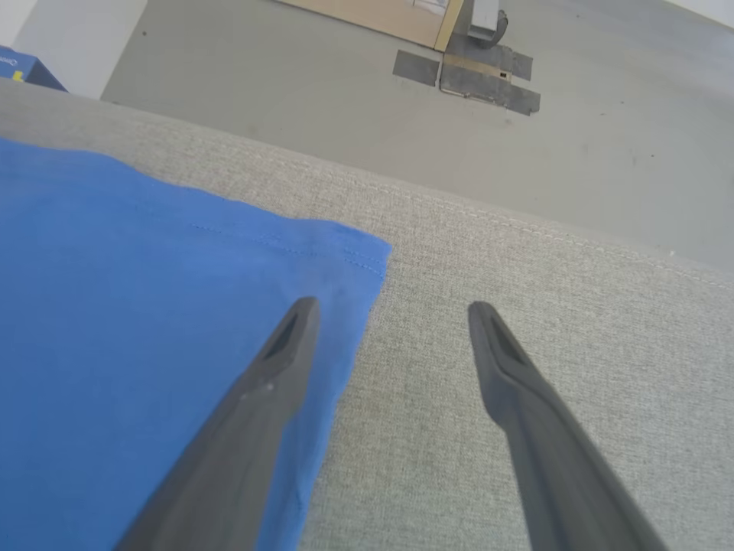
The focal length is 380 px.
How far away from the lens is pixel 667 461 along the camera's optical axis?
169 mm

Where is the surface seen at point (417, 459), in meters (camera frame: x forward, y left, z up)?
(0.153, -0.021, -0.075)

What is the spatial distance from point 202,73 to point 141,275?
22.58 inches

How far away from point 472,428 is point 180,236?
0.15 m

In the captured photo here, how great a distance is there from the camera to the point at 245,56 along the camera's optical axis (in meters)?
0.62

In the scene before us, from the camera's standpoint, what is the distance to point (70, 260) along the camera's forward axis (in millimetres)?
160

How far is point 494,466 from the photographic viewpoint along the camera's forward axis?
0.16 meters

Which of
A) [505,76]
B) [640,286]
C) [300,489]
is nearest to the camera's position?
[300,489]

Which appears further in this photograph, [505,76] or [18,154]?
[505,76]

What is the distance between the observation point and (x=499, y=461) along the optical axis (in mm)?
157

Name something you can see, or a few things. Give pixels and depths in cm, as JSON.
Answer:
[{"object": "pale grey floor", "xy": [426, 138], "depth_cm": 62.7}, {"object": "tan board", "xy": [380, 19], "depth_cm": 59.1}]

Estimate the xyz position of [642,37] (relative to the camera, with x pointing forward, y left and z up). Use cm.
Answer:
(67.8, -52.6, 45.3)

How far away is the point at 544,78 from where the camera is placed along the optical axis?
654mm

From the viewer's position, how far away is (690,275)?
20.5 cm

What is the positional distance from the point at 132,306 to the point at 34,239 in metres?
0.05

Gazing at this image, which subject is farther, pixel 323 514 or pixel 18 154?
pixel 18 154

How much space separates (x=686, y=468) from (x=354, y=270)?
184 mm

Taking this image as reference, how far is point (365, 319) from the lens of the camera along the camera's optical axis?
0.543ft
